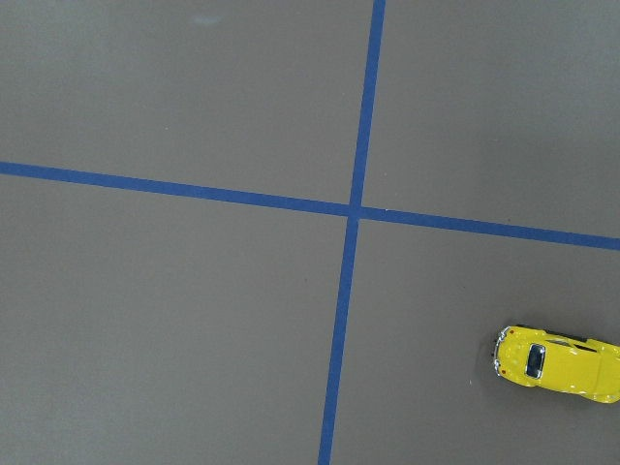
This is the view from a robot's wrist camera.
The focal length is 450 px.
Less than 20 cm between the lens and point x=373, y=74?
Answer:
no
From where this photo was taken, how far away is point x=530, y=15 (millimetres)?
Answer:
It's roughly 376 mm from the lens.
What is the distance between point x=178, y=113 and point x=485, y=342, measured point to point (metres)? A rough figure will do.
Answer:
Somewhere around 0.32 m.
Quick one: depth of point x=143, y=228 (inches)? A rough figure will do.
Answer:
Its depth is about 15 in.
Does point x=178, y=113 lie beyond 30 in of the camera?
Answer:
no
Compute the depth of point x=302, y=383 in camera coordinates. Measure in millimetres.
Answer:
Around 377 mm.
